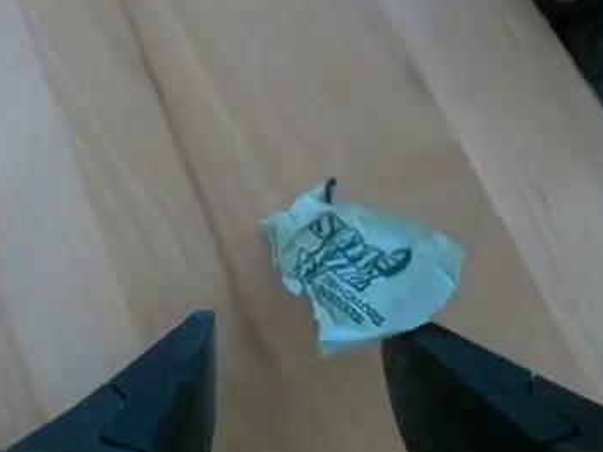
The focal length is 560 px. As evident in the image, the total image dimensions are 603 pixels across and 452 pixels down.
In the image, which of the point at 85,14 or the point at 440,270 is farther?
the point at 85,14

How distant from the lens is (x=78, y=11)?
0.141m

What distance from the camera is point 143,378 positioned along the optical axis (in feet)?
0.242

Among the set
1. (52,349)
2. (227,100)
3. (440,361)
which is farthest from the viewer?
(227,100)

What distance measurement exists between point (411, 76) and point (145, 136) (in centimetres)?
7.1

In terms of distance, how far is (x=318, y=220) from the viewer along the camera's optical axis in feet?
0.363

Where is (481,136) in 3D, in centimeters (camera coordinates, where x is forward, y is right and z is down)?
(14.8, 4.6, -2.3)

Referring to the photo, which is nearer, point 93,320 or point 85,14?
point 93,320

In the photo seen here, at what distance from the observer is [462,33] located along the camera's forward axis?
0.157 meters

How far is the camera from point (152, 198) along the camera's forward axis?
12.9 cm

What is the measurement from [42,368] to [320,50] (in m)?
0.104

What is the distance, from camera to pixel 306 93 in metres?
0.144

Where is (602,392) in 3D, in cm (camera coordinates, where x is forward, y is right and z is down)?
(13.3, 6.8, 3.8)

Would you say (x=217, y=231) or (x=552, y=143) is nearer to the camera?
(x=217, y=231)

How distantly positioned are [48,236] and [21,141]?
0.99 inches

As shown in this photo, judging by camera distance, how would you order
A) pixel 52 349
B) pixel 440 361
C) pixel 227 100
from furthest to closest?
pixel 227 100
pixel 52 349
pixel 440 361

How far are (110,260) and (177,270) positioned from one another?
15 millimetres

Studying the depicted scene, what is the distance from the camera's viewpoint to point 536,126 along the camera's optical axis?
152mm

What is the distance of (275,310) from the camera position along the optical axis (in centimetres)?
12.6

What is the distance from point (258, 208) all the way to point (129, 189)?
0.031 meters

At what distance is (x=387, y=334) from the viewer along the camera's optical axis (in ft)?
0.316

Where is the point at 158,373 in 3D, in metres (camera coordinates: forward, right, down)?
(0.075, -0.020, 0.020)
